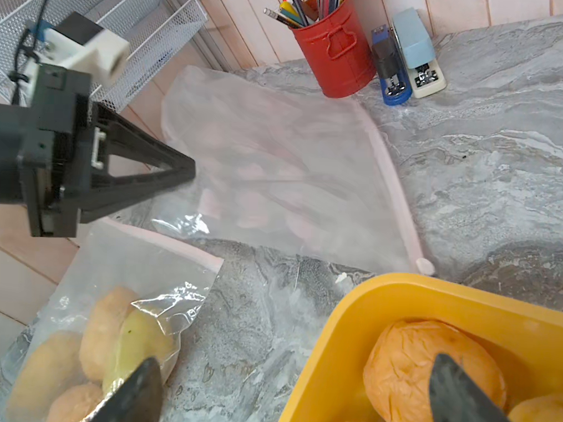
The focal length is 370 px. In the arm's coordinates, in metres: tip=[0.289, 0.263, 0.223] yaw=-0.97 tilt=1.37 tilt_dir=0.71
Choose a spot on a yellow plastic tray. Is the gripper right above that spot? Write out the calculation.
Yellow plastic tray: pixel (537, 316)
Spot straight below the gripper: below the picture
Error right in the picture ≈ 0.070 m
Error up in the picture ≈ 0.066 m
Picture right, in the arm's axes = (cos(yaw), sin(yaw)) = (cos(-0.97), sin(-0.97)) = (0.565, -0.825)
Picture up, in the arm's axes = (-sin(yaw), cos(yaw)) = (0.825, 0.565)
Move = error right × picture right + error up × picture up = 0.070 × (0.565, -0.825) + 0.066 × (0.825, 0.565) = (0.094, -0.020) m
Target = tip + move = (0.289, 0.263) + (0.094, -0.020) = (0.383, 0.243) m
Distance to move = √(0.094² + (-0.020)²) = 0.096 m
Lined up (within 0.02 m)? 0.096 ≥ 0.02, so no
